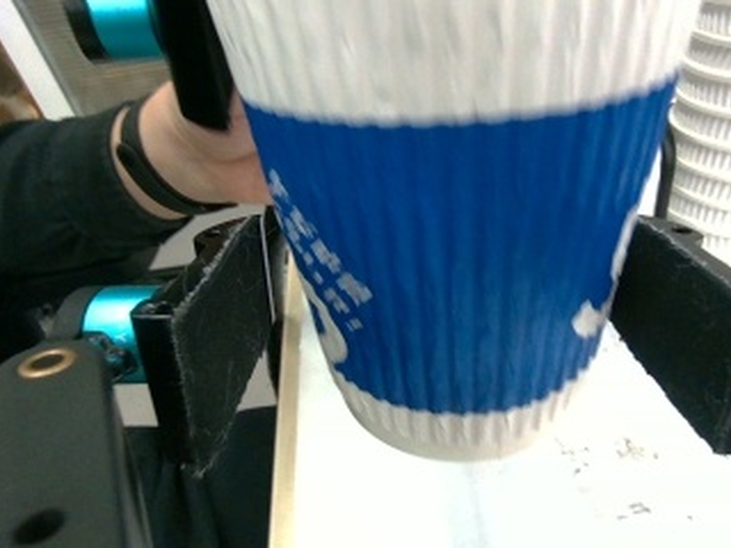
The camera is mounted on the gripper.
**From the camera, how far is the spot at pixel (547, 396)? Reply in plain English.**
Around 9.8 cm.

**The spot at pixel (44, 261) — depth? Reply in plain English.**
31.7 cm, roughly.

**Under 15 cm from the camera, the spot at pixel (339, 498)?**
No.

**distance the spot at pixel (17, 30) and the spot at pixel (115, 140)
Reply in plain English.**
approx 263.8 cm

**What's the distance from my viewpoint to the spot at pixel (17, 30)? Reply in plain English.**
The depth is 226.0 cm.

